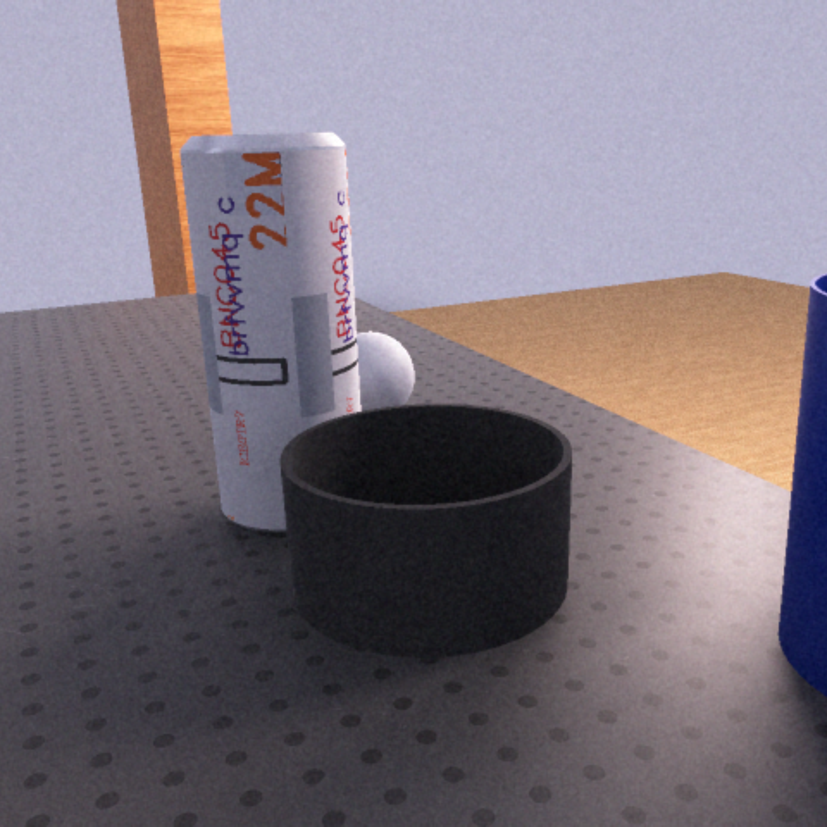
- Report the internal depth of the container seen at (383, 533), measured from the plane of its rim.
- 3.8 cm.
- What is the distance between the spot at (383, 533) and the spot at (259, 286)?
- 9.5 cm.
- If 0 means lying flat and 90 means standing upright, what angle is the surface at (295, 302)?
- 90 deg.
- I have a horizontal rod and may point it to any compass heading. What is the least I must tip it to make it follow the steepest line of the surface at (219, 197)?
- 90 deg.
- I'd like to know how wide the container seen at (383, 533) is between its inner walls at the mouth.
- 8.1 cm.
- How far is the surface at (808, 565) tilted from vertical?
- 1 deg.
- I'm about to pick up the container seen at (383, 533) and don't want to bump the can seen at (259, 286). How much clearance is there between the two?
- 0.4 cm.
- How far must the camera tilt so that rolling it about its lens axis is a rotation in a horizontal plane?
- 72 deg.
